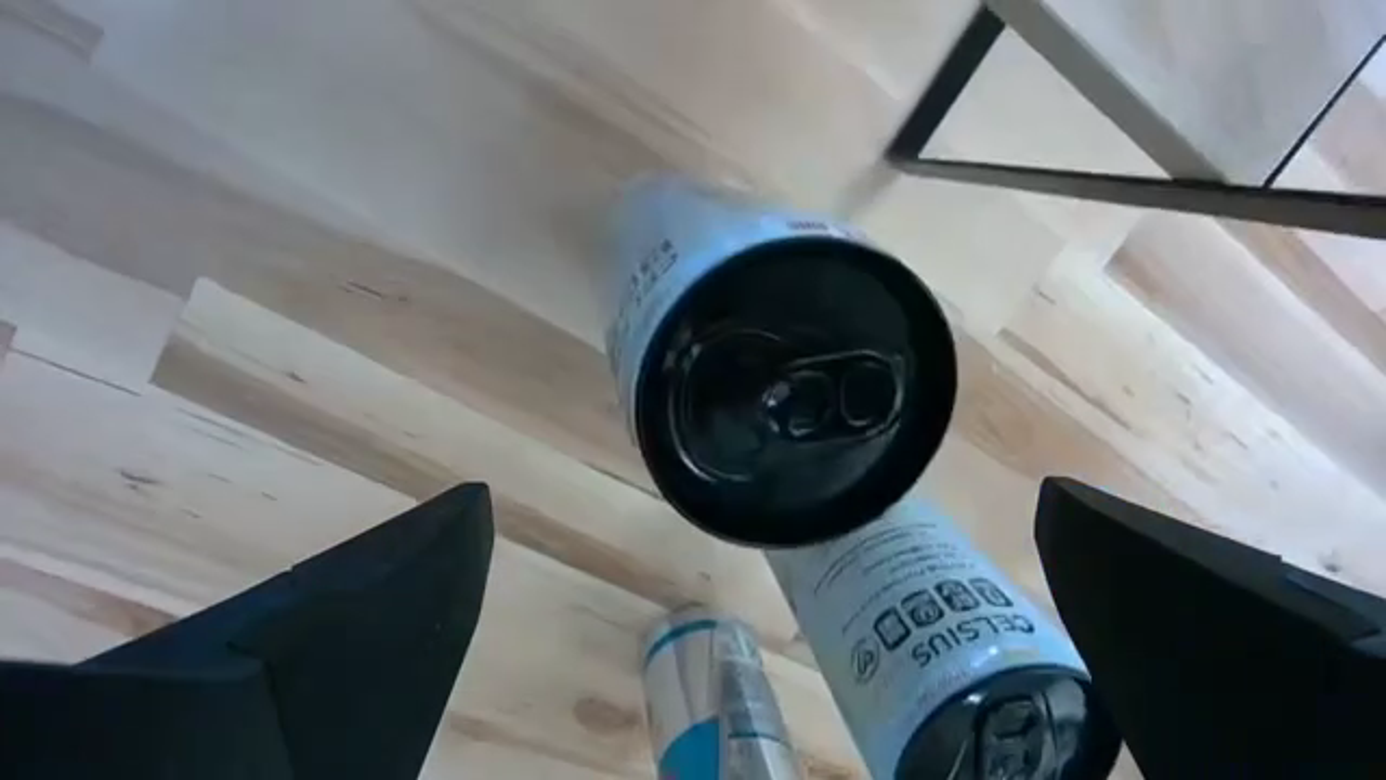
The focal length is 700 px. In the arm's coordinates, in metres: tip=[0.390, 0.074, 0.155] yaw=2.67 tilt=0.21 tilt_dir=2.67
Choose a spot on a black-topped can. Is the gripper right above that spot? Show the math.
Black-topped can: at (782, 356)
Spot straight below the gripper: (742, 483)
Offset right in the image ≈ 0.007 m
Offset up in the image ≈ 0.022 m
Image right, in the arm's axes = (cos(yaw), sin(yaw)) = (cos(2.67), sin(2.67)) = (-0.891, 0.454)
Image up, in the arm's axes = (-sin(yaw), cos(yaw)) = (-0.454, -0.891)
Move = offset right · image right + offset up · image up = 0.007 · (-0.891, 0.454) + 0.022 · (-0.454, -0.891) = (-0.016, -0.016) m
Goal = tip + move = (0.390, 0.074) + (-0.016, -0.016) = (0.374, 0.058) m
Length of the move = √((-0.016)² + (-0.016)²) = 0.023 m
Lined up (within 0.02 m)? 0.023 ≥ 0.02, so no
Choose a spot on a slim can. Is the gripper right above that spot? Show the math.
Slim can: at (720, 737)
Spot straight below the gripper: (742, 483)
Offset right in the image ≈ 0.015 m, ignoring height (the point only appears left of the landing spot because of the viewpoint)
Offset up in the image ≈ -0.143 m
Image right, in the arm's axes = (cos(yaw), sin(yaw)) = (cos(2.67), sin(2.67)) = (-0.891, 0.454)
Image up, in the arm's axes = (-sin(yaw), cos(yaw)) = (-0.454, -0.891)
Move = offset right · image right + offset up · image up = 0.015 · (-0.891, 0.454) + (-0.143) · (-0.454, -0.891) = (0.052, 0.134) m
Goal = tip + move = (0.390, 0.074) + (0.052, 0.134) = (0.442, 0.208) m
Length of the move = √(0.052² + 0.134²) = 0.144 m
Lined up (within 0.02 m)? 0.144 ≥ 0.02, so no
